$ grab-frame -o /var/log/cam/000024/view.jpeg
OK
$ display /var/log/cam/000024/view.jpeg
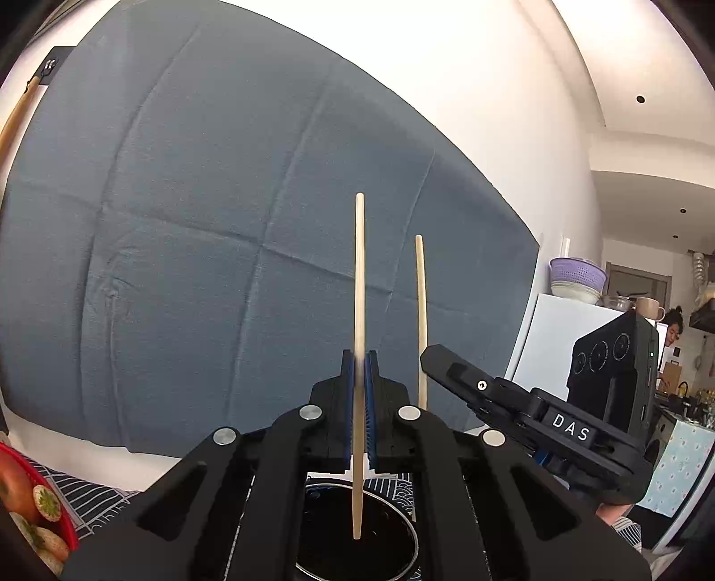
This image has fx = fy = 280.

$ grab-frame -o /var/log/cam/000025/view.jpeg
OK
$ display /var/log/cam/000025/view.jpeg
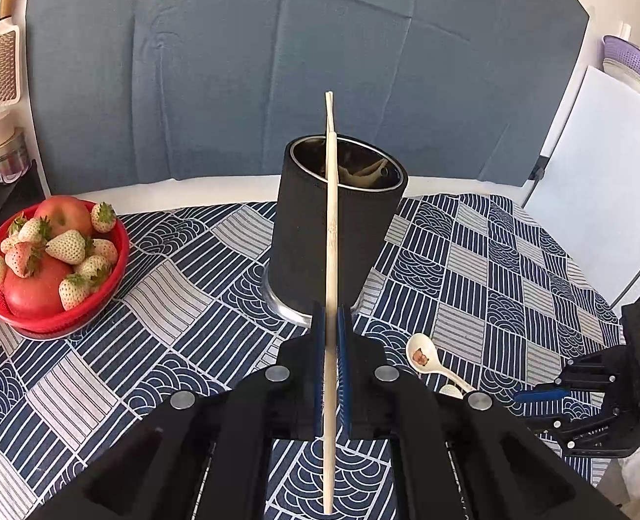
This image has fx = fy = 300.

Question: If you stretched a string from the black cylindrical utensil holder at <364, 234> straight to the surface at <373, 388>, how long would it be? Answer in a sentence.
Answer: A straight line from the black cylindrical utensil holder at <364, 234> to the surface at <373, 388> would be 17.8 cm long.

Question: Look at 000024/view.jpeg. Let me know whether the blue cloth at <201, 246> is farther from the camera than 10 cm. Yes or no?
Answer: Yes.

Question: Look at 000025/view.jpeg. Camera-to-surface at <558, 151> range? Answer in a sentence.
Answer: The surface at <558, 151> lies at roughly 69.2 cm from the camera.

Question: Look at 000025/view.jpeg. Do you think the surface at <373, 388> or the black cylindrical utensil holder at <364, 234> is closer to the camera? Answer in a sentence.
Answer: Of the two, the surface at <373, 388> and the black cylindrical utensil holder at <364, 234>, the one nearest the camera is the surface at <373, 388>.

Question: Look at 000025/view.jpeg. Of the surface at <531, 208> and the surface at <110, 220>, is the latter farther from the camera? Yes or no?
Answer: No.

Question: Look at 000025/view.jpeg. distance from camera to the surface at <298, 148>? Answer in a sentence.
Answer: The camera sees the surface at <298, 148> at a depth of 25.4 cm.

